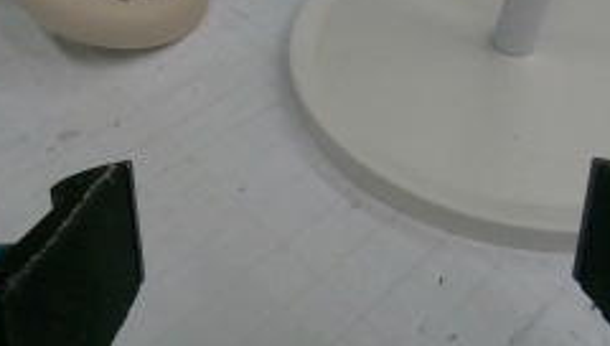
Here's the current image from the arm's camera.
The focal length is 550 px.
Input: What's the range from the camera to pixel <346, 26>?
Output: 26.8 cm.
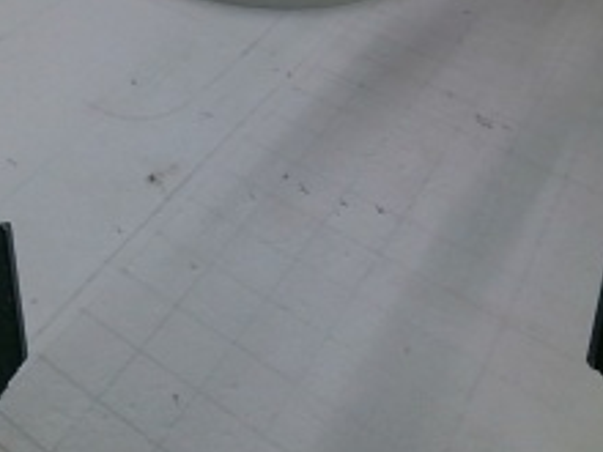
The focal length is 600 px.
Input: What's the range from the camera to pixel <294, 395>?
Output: 18.9 cm.
